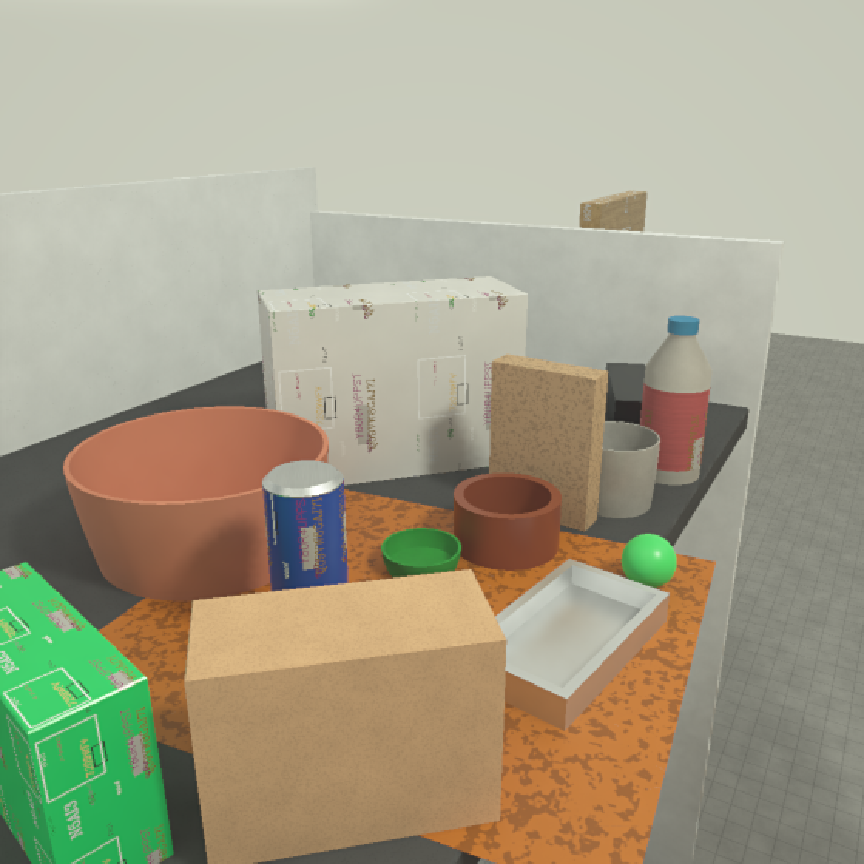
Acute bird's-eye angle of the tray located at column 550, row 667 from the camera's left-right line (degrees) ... 52°
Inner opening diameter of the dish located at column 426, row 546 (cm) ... 6 cm
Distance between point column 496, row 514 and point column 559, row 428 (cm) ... 11 cm
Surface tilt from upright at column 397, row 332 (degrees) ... 0°
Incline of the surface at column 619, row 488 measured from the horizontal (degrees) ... 88°
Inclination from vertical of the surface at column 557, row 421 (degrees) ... 0°
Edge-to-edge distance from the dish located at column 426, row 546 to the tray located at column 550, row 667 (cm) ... 8 cm
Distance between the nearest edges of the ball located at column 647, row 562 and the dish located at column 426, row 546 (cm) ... 13 cm
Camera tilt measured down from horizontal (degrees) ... 21°
